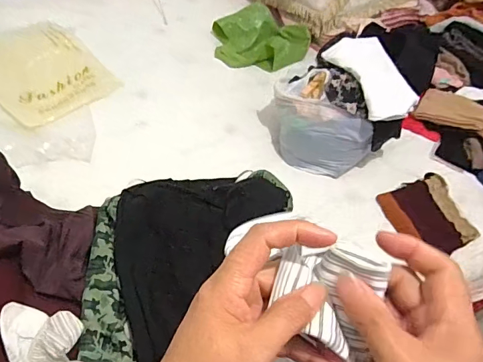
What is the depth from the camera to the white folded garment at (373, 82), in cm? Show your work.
Edge pixels: (342, 38), (403, 118)
Real size parallel to the image plane ≈ 25.9 cm
Size in pixels = √((403 − 342)² + (118 − 38)²) = 101 px
Focal length ≈ 430 px
Depth = focal length × real size / size in pixels = 430 × 25.9 / 101 = 110.3 cm
